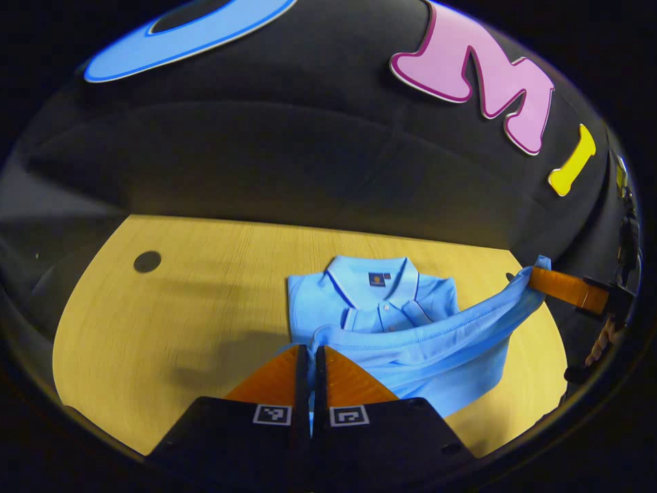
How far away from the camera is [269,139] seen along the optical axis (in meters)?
0.231

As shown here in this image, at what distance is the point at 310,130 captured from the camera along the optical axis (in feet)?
0.739

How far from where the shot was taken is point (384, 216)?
388 millimetres

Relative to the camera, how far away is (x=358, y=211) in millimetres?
374

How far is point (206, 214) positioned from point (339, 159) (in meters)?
0.260

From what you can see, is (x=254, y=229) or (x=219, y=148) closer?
(x=219, y=148)

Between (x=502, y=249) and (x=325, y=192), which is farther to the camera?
(x=502, y=249)

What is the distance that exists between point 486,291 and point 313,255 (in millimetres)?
387

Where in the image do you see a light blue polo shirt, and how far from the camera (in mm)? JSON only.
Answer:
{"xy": [380, 305], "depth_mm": 328}

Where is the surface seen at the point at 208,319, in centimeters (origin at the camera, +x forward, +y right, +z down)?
(24.5, -15.7, 10.8)

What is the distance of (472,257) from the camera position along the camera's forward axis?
477mm

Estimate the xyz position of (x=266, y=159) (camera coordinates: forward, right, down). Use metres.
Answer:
(0.260, -0.079, -0.128)

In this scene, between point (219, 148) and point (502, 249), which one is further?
point (502, 249)

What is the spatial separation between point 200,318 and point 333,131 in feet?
1.030

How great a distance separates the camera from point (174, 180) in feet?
0.876

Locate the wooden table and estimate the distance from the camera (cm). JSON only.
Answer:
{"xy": [184, 322], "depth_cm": 22.9}

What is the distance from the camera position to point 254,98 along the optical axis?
0.579 ft

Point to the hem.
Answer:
(437,326)

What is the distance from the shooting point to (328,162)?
0.273 m

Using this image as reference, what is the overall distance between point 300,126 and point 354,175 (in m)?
0.112
